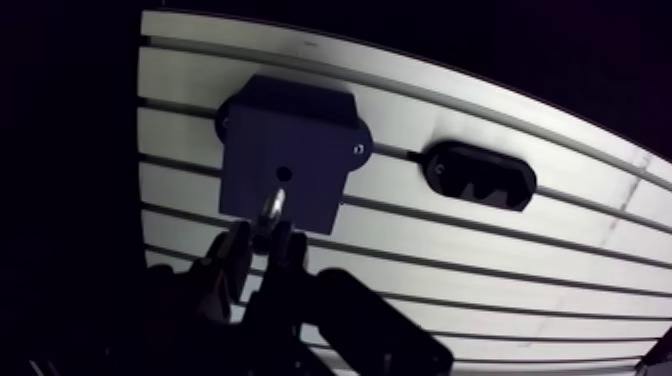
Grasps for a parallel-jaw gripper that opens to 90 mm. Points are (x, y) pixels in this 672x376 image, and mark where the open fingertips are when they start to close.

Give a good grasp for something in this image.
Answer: [[469, 211], [499, 137]]

